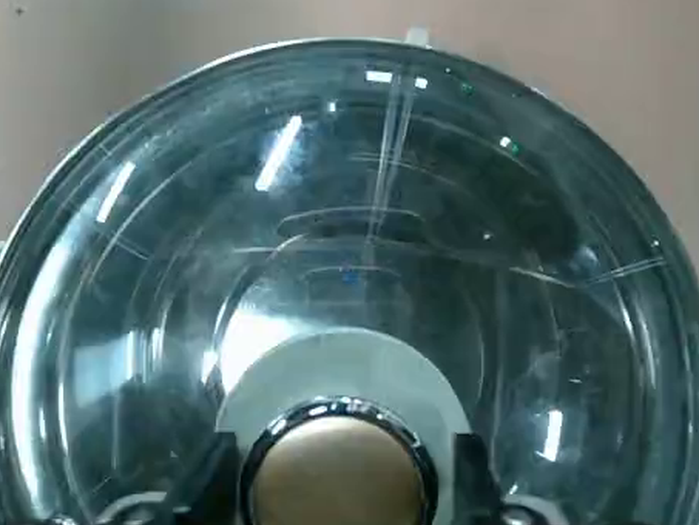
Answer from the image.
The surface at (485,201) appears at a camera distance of 20.0 centimeters.
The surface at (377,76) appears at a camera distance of 18.6 centimeters.
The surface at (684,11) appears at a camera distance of 32.1 centimeters.
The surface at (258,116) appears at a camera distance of 19.2 centimeters.
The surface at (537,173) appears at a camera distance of 19.0 centimeters.
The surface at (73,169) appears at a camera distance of 18.5 centimeters.
